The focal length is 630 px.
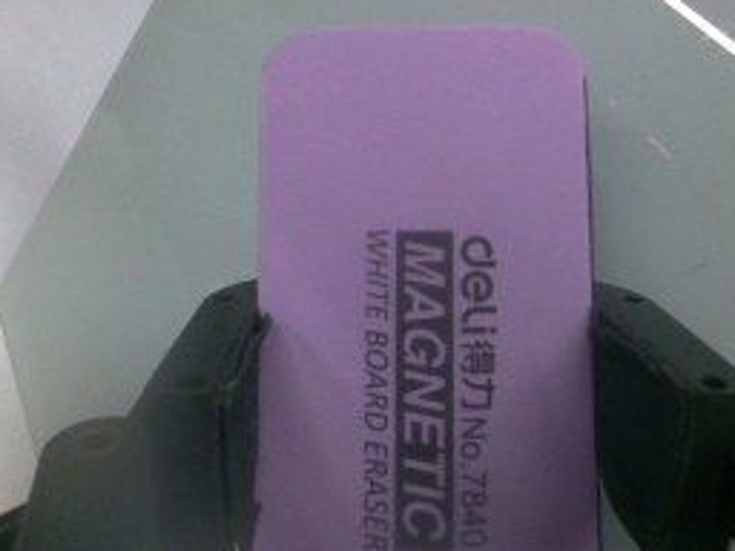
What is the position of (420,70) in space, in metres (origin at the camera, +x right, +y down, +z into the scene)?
(0.008, -0.031, 0.095)

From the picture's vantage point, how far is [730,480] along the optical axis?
0.071 metres

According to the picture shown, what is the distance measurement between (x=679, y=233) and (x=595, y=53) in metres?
0.040

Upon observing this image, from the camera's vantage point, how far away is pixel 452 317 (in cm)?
9.0

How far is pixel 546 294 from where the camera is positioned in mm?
90

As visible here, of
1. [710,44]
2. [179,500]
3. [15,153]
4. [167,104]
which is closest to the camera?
[179,500]

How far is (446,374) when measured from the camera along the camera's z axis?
0.089 metres

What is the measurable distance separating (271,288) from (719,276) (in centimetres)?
7.8

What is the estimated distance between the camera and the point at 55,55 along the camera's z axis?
39.7 cm

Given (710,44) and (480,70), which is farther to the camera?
(710,44)

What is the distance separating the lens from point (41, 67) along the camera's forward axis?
15.19 inches

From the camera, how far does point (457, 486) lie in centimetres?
8.7

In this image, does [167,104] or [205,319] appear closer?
[205,319]

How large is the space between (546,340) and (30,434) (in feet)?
0.768

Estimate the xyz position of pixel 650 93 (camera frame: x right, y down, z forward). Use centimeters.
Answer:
(5.4, -3.5, 12.0)

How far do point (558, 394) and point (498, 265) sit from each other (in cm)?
2.0

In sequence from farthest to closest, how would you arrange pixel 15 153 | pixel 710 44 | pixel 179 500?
pixel 15 153
pixel 710 44
pixel 179 500

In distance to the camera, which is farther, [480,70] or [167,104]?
[167,104]

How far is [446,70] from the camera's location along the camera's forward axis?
0.309ft

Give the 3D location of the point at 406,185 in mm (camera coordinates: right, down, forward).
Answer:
(6, -13, 93)

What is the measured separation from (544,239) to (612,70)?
0.053 m

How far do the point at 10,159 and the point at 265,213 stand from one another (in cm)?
30.1

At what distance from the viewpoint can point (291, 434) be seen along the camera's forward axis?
0.090 metres
